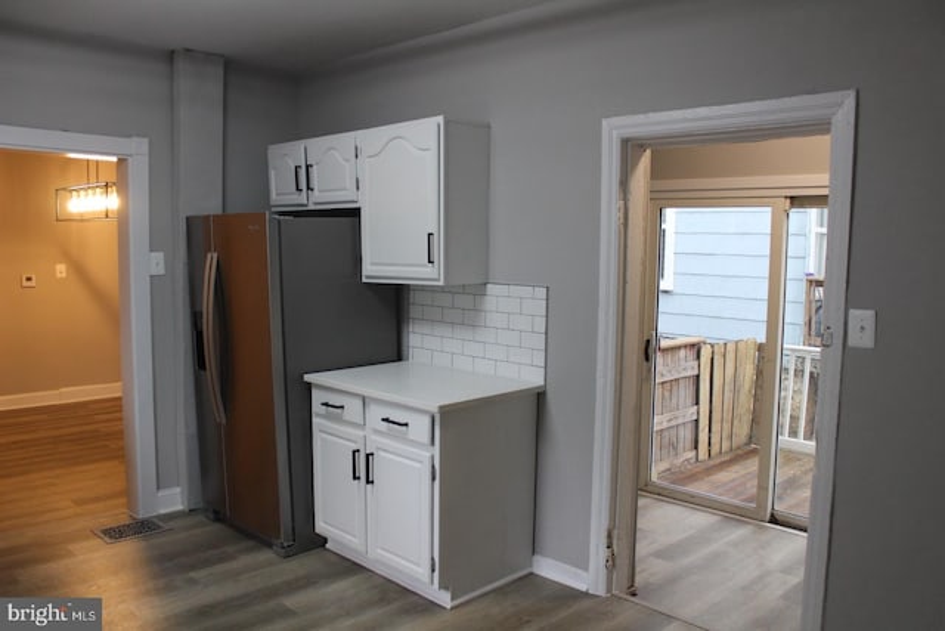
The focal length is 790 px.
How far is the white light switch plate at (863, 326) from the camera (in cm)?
249.6
